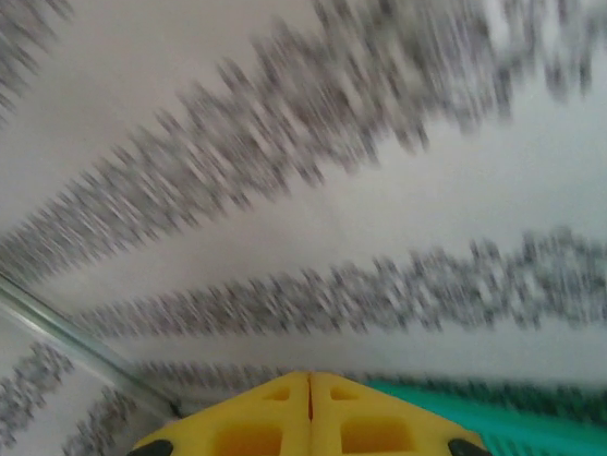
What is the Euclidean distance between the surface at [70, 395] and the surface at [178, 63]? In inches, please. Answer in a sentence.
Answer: A string stretched from the surface at [70, 395] to the surface at [178, 63] would measure 25.7 in.
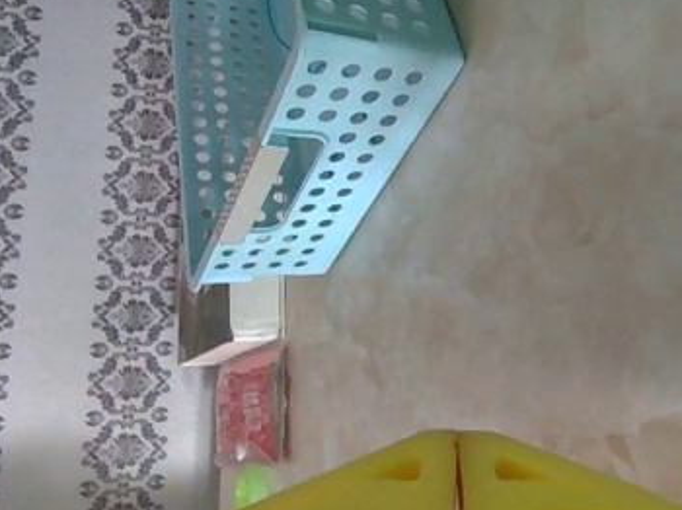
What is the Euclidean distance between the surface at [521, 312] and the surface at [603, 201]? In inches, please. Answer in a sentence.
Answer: A string stretched from the surface at [521, 312] to the surface at [603, 201] would measure 2.4 in.
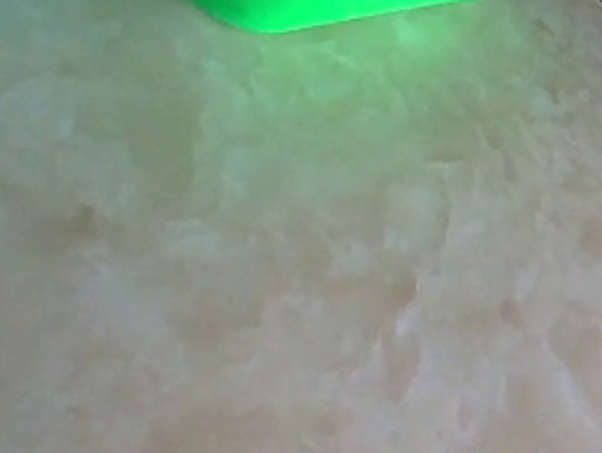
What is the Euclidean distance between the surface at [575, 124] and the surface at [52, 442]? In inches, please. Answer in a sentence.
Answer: A string stretched from the surface at [575, 124] to the surface at [52, 442] would measure 12.1 in.
